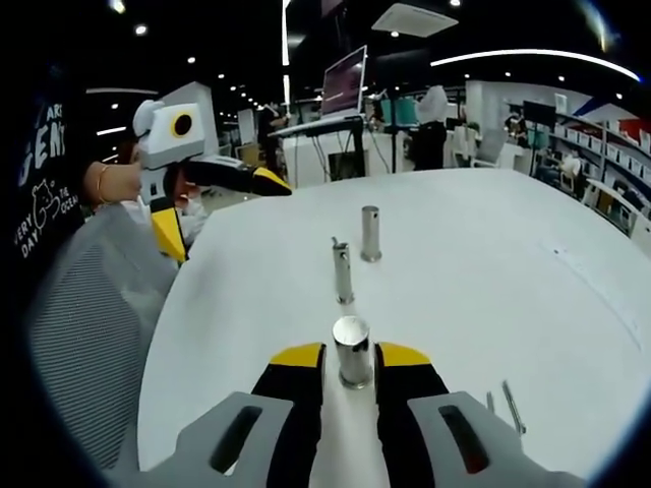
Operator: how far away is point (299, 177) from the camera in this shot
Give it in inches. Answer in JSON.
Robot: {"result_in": 73.7}
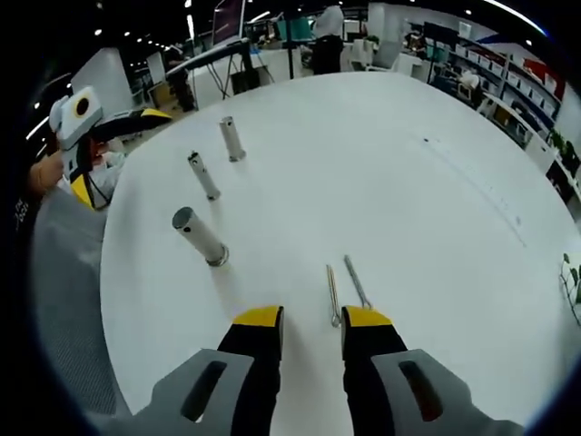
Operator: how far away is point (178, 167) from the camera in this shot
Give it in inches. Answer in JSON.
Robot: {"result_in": 10.5}
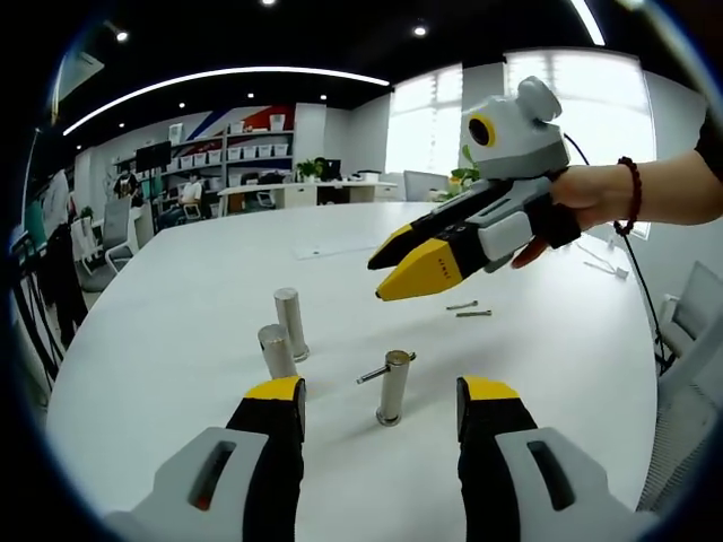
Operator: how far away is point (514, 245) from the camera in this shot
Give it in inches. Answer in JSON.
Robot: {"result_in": 5.1}
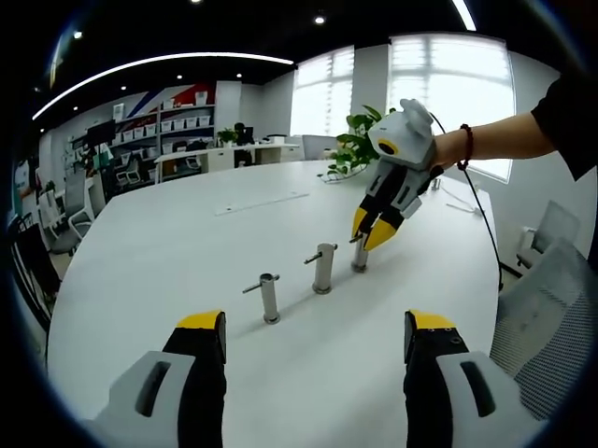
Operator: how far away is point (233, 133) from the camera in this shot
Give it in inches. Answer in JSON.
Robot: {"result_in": 118.7}
